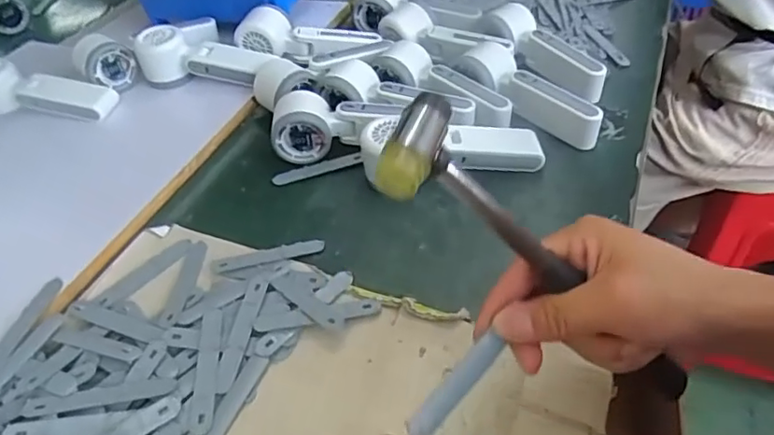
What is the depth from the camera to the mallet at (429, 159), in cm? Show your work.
Edge pixels: (412, 102), (672, 398)
Actual size across the line of sight ≈ 21.3 cm
Size in the image = √((672 - 412)² + (398 - 102)²) = 394 px
Focal length ≈ 580 px
Distance from the camera = focal length · actual size / size in the image = 580 · 21.3 / 394 = 31.4 cm
